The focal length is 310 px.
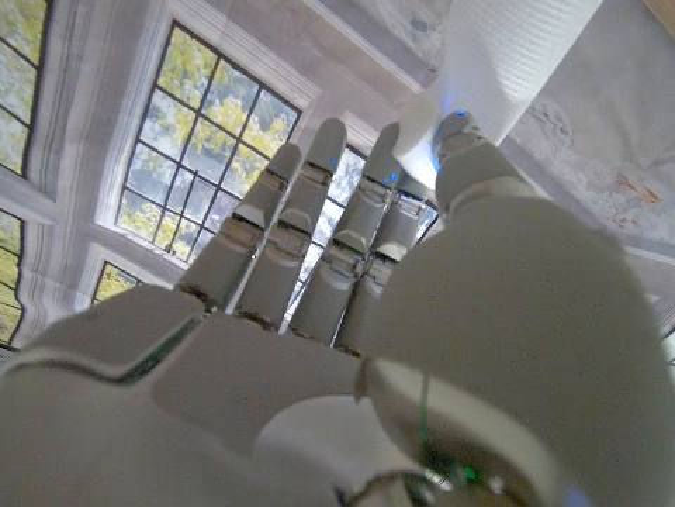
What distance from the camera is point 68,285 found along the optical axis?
0.492 metres

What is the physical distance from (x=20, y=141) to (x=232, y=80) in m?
0.287

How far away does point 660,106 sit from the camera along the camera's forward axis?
46.5 cm

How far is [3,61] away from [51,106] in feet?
0.191

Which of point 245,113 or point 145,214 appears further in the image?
point 145,214

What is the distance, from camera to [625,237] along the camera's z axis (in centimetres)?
55.8

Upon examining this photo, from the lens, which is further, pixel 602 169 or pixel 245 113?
pixel 602 169

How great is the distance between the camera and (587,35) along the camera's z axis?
40.9 cm

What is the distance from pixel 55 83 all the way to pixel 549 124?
0.623 metres

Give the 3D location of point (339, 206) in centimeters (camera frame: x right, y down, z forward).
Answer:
(0.1, -6.1, 44.6)

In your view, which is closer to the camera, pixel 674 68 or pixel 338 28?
pixel 338 28

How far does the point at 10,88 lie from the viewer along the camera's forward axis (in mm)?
358

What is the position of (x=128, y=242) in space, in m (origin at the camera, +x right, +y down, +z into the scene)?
(-0.319, -0.014, 0.459)

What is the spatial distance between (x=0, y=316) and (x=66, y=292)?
0.576 ft

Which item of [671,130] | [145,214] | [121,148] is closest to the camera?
[121,148]

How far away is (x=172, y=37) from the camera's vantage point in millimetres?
349

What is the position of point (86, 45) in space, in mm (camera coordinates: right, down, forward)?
(-285, -217, 346)

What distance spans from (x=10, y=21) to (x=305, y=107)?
1.097 feet

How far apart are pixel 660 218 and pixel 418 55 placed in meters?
0.496

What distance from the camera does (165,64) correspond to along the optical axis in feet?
1.176

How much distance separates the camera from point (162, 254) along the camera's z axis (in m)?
0.469

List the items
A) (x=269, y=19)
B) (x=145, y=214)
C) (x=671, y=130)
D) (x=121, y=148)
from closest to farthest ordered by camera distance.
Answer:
1. (x=269, y=19)
2. (x=121, y=148)
3. (x=145, y=214)
4. (x=671, y=130)

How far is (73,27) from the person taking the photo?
338mm
